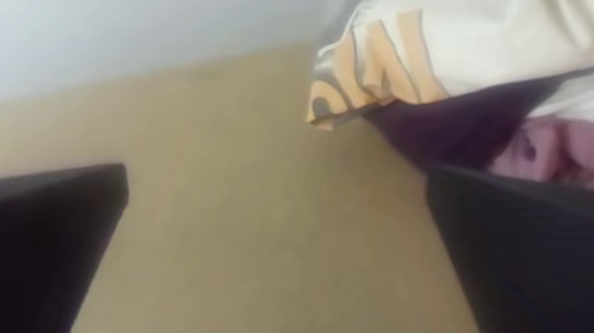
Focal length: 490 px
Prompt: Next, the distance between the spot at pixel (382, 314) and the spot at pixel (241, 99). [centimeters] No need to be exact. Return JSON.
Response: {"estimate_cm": 28}

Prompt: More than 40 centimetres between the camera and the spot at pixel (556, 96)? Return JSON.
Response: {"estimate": false}

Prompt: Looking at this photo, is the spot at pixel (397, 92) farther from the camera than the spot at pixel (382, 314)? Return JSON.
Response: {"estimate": true}

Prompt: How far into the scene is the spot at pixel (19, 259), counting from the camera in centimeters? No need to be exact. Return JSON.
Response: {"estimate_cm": 7}

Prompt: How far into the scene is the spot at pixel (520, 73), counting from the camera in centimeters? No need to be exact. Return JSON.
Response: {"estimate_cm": 23}

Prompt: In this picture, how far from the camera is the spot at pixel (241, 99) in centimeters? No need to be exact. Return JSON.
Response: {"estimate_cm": 46}

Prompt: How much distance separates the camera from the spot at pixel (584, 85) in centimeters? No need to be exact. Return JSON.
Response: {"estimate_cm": 26}

